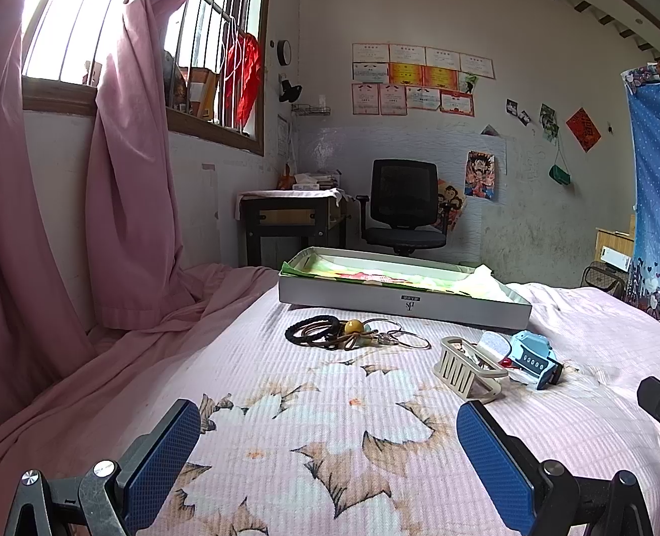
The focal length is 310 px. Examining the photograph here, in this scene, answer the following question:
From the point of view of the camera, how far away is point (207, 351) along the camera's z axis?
11.94 inches

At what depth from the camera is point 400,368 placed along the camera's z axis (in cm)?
24.0

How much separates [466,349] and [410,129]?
2.32m

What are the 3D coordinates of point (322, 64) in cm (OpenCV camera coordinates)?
(-5.4, -168.5, 213.8)

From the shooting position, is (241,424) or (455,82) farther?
(455,82)

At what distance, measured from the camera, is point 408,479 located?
5.47 inches

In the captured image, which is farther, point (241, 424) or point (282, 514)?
point (241, 424)

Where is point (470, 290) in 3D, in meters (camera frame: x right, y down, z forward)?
(0.266, 0.036, 0.543)

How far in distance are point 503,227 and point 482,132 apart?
0.80m

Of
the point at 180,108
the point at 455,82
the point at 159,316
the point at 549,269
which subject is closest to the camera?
the point at 159,316

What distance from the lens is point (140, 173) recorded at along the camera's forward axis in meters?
0.54

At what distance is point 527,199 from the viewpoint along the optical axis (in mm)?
2155

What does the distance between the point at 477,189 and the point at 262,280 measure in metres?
1.98

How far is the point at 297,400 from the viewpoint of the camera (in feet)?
0.67

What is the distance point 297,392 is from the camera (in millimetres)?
212

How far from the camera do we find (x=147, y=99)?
21.07 inches

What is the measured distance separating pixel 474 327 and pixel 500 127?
2418 millimetres

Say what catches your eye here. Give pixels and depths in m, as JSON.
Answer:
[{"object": "desk", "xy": [290, 221], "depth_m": 1.273}, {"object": "cream plastic holder", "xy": [467, 373], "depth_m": 0.205}, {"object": "yellow bead", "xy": [353, 327], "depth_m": 0.288}, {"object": "shallow white box tray", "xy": [403, 305], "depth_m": 0.372}, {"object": "blue watch", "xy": [532, 359], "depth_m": 0.263}]
